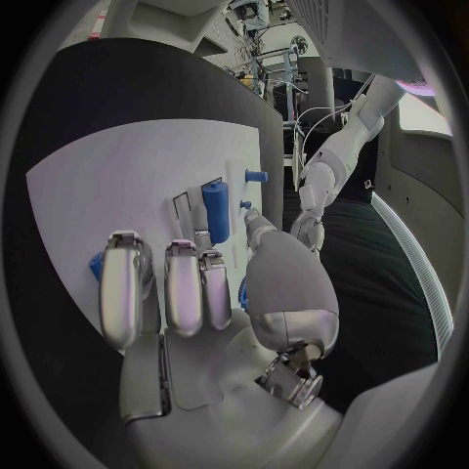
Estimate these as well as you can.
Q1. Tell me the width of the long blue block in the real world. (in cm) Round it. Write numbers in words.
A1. three centimetres

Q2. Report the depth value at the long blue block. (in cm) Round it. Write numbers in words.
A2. fifteen centimetres

